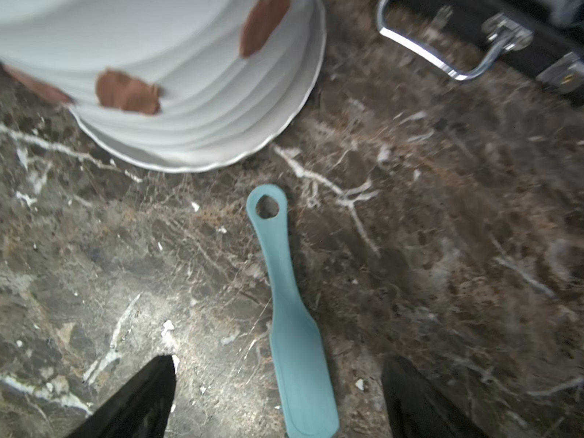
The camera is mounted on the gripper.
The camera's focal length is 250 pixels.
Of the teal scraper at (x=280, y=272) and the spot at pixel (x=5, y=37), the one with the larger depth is the teal scraper at (x=280, y=272).
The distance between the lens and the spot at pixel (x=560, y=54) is 19.8 centimeters.
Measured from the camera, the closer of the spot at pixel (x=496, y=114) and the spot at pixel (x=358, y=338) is the spot at pixel (x=358, y=338).
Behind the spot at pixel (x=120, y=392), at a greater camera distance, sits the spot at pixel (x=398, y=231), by 12.8 centimeters.
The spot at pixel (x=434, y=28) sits 23.2 centimeters from the camera.
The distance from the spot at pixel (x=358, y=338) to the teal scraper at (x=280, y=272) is 7.4 centimeters.
